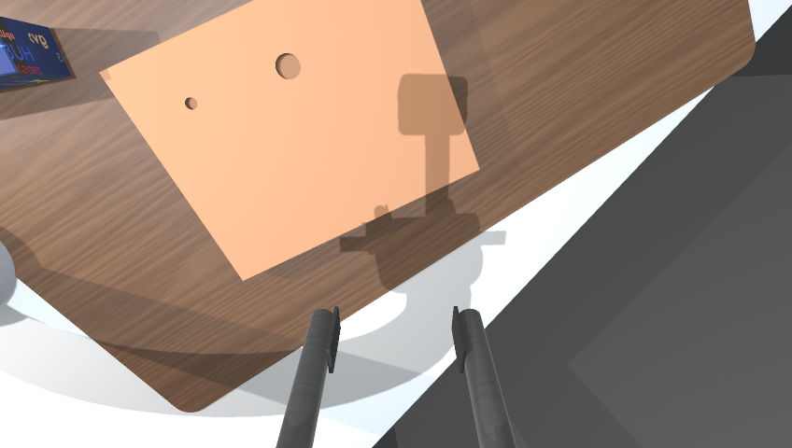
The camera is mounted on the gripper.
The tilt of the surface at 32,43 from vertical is 0 deg.
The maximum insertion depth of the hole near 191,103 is 0.7 centimeters.
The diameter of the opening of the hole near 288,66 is 1.6 centimeters.
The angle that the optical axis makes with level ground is 69 deg.
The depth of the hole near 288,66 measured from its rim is 1.0 centimeters.
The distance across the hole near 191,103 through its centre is 0.8 centimeters.
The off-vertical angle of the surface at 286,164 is 90 deg.
